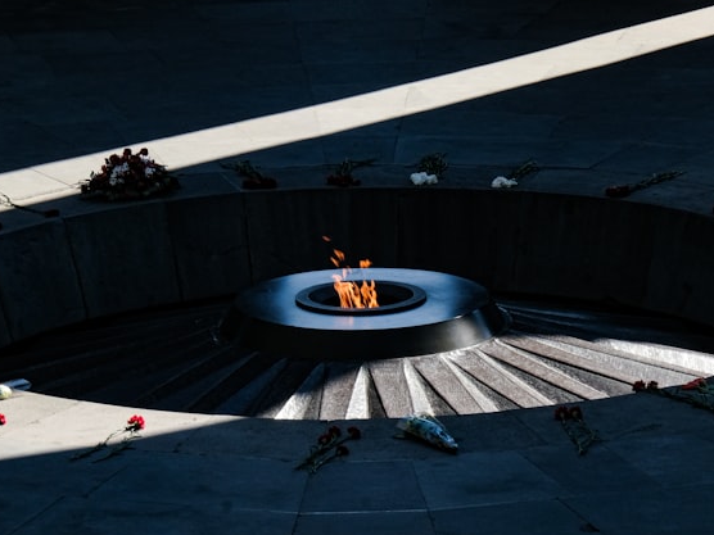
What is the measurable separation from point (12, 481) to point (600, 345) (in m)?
5.01

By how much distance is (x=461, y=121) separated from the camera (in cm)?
1477

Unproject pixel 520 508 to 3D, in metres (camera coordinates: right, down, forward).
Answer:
(0.70, 1.04, 6.86)

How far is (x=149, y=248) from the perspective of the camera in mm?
12765

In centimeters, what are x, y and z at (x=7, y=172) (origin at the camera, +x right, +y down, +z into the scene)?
(-299, -81, 1368)

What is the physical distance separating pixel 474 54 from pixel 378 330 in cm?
687

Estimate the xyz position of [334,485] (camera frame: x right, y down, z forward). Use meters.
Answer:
(-0.10, 0.98, 7.21)

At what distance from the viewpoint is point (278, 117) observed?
15.1 m

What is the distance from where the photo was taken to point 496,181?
41.8 ft

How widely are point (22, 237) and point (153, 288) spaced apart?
4.22 feet

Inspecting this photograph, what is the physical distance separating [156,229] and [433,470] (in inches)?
230

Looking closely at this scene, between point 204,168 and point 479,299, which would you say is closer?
point 479,299

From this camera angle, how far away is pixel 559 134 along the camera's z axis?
14292mm

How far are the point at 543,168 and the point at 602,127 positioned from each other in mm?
1352

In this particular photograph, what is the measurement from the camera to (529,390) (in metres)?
10.0

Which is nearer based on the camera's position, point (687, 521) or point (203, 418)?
point (687, 521)

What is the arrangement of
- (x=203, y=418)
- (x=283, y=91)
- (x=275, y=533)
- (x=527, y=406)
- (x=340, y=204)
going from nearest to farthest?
(x=275, y=533) → (x=203, y=418) → (x=527, y=406) → (x=340, y=204) → (x=283, y=91)

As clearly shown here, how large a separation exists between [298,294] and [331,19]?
7.09m

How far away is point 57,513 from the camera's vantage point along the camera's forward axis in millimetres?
6919

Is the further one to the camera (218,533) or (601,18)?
(601,18)

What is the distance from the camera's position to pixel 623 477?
7.23 m

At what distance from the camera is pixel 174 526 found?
265 inches

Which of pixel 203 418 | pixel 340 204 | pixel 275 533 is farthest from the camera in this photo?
pixel 340 204
